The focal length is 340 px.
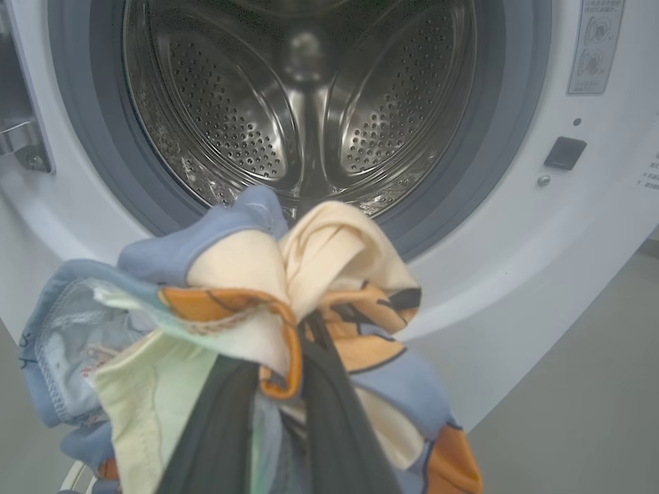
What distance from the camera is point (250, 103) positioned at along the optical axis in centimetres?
52.1

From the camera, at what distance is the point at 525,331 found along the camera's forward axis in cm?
33.8

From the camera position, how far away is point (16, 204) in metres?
0.238

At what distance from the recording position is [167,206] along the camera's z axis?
281 mm

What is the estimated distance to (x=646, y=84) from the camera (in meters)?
0.219

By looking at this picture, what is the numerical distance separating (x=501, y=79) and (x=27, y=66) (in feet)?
1.024

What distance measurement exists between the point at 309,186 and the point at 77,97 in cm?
40.3

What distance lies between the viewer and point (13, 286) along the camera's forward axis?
28.1 centimetres

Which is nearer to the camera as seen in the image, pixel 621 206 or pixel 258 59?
pixel 621 206

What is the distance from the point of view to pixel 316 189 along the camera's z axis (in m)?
0.587

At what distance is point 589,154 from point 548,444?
0.515m

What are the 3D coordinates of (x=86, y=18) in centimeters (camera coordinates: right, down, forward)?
(-15.3, -14.6, 18.6)

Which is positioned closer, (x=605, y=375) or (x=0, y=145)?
(x=0, y=145)

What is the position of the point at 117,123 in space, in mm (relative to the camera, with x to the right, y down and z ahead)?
(-168, -99, 245)

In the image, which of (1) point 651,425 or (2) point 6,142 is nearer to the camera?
(2) point 6,142

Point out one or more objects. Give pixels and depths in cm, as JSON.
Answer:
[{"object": "drum", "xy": [301, 103], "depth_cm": 51.4}]

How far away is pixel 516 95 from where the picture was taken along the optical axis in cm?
22.7

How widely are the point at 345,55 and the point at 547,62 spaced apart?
0.321 metres
